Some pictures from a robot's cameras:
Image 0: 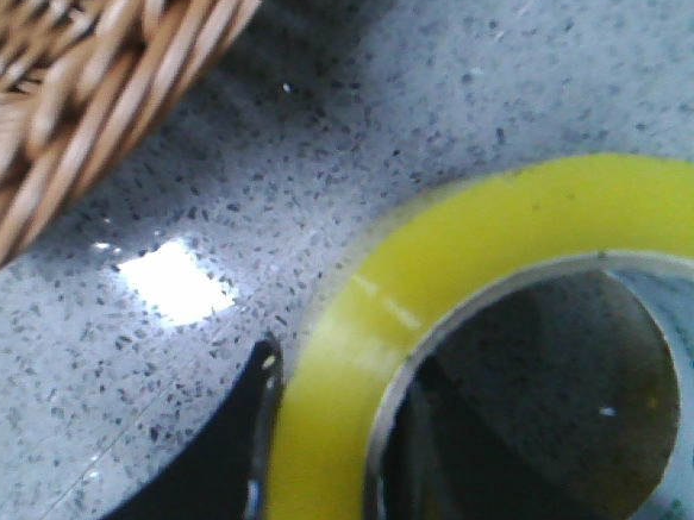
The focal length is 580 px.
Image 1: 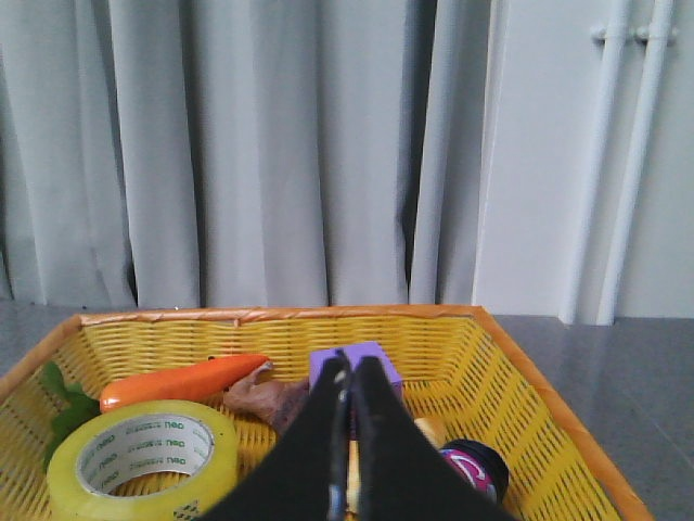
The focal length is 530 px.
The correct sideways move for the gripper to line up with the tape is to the left.
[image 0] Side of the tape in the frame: right.
